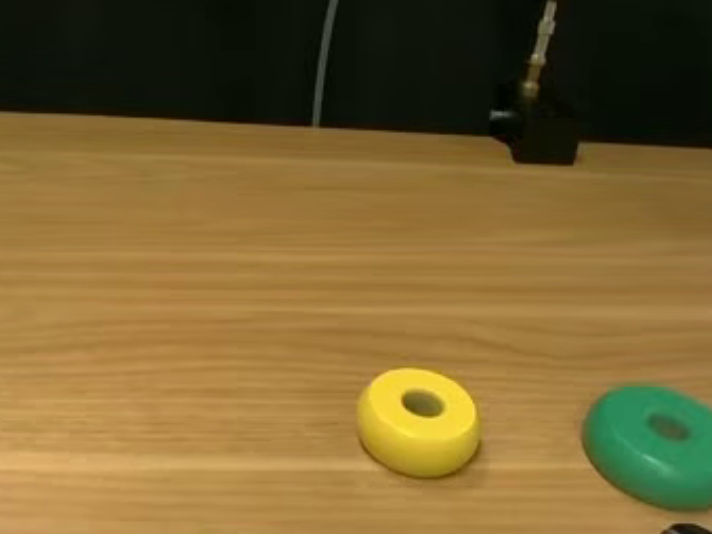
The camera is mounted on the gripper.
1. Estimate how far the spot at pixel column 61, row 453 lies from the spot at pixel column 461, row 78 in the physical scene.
51.4 centimeters.
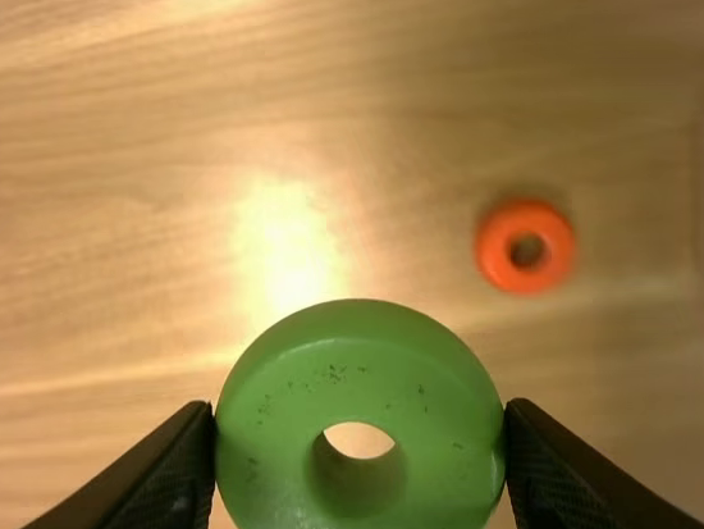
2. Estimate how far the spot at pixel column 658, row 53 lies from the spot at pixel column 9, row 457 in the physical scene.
39.3 centimeters.
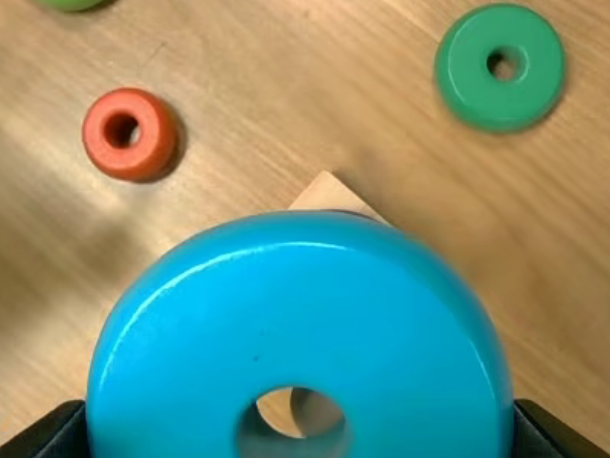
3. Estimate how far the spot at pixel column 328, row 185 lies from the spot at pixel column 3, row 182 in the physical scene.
16.7 centimeters.
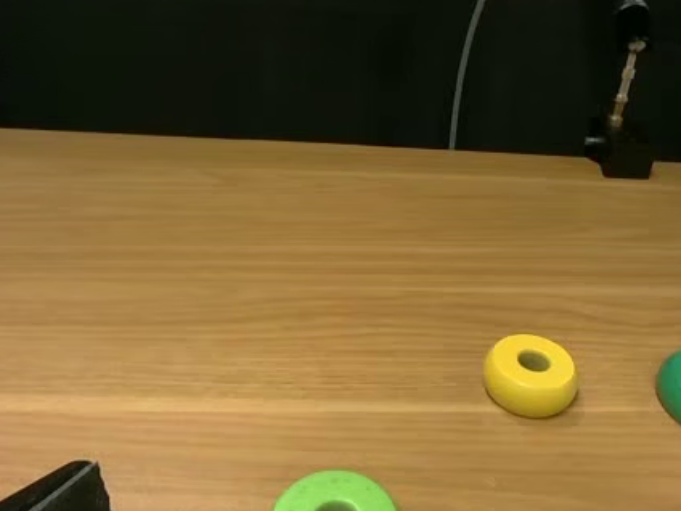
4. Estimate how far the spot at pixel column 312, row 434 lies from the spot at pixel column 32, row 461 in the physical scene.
12.1 centimeters.
